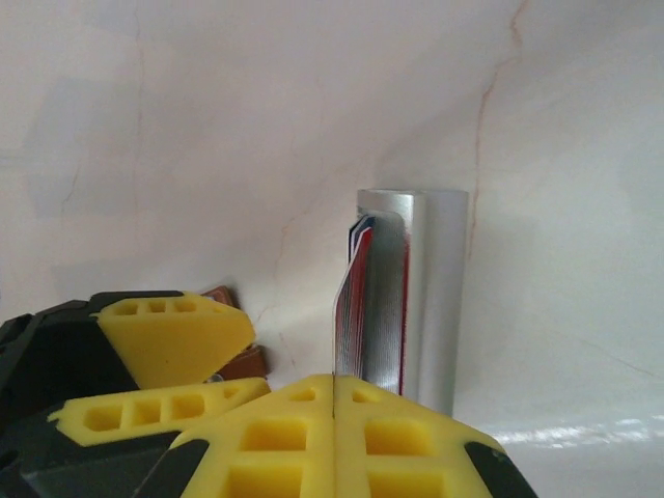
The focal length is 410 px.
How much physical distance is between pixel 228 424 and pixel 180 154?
24.7 centimetres

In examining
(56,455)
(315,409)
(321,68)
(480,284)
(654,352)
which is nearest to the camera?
(315,409)

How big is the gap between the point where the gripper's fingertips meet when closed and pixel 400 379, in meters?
0.062

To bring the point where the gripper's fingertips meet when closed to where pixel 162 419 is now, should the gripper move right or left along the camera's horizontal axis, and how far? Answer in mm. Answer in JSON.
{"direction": "left", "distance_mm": 51}

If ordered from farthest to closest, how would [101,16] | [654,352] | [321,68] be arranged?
[101,16] > [321,68] > [654,352]

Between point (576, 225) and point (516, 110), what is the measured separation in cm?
4.6

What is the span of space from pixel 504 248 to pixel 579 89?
0.059 metres

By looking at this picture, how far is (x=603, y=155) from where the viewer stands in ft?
0.433

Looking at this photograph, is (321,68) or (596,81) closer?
(596,81)

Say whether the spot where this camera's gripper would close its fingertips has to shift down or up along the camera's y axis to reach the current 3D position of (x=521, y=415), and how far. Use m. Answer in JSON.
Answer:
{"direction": "down", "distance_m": 0.032}

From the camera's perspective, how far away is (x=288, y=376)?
0.240 meters

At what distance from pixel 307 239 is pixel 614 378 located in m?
0.143

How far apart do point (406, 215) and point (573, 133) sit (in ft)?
0.206

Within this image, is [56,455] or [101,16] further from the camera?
[101,16]

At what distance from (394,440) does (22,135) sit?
1.882 feet

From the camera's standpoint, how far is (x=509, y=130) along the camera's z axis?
0.148 metres

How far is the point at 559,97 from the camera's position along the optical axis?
0.137 metres

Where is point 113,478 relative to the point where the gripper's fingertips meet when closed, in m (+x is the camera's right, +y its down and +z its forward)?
(-0.059, 0.027, 0.013)

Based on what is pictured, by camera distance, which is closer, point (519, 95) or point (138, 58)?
point (519, 95)

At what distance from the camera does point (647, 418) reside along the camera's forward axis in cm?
13.4

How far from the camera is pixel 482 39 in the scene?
150 mm

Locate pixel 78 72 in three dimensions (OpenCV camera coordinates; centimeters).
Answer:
(-22.5, -15.8, 36.1)

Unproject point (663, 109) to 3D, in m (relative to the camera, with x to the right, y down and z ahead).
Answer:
(0.100, -0.042, 0.122)

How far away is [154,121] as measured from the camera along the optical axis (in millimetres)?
294

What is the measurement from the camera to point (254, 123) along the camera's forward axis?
229mm

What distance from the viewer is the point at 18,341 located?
0.499 ft

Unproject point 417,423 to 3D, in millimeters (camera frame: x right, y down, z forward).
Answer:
(15, 30, 70)
